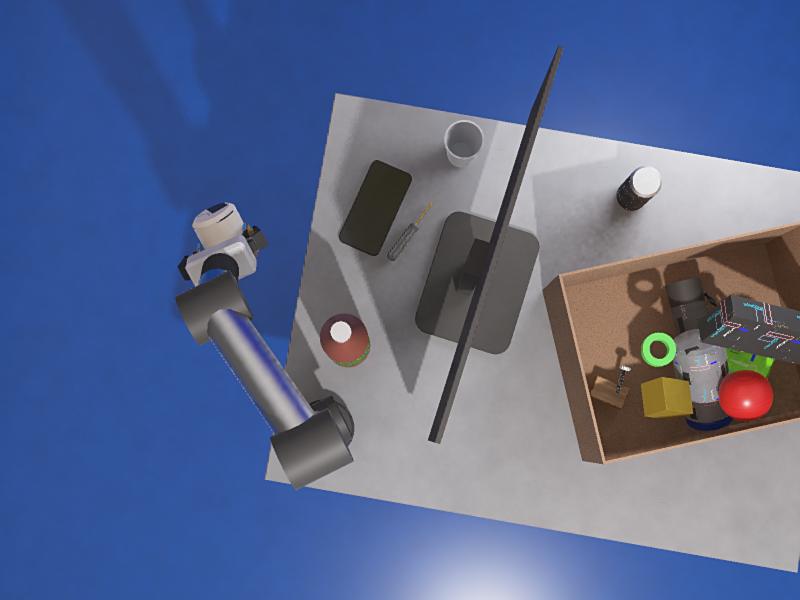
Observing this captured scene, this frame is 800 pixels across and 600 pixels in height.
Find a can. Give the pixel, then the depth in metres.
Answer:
(639, 188), 2.060 metres

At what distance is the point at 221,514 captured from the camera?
110.54 inches

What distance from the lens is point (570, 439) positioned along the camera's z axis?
2.150m

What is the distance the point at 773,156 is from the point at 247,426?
1351mm

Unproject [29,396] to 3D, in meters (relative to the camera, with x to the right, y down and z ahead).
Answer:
(-0.833, 0.217, 2.833)

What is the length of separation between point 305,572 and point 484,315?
0.928 meters

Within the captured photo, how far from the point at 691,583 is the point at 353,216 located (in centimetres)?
122.8

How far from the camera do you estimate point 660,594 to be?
2.793m

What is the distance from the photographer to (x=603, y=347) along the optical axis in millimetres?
2164

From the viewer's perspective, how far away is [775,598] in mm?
2794

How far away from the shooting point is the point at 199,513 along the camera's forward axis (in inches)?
110.54

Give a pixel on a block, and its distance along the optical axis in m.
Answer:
[607, 392], 2.125 m

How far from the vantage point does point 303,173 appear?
9.476 ft

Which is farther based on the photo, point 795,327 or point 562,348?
point 562,348

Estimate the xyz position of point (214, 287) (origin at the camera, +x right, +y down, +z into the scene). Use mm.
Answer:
(-247, -17, 1679)

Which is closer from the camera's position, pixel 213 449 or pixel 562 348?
pixel 562 348

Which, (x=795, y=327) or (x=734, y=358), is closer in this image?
(x=795, y=327)

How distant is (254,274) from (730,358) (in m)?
1.177

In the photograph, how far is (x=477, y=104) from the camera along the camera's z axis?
9.537 ft
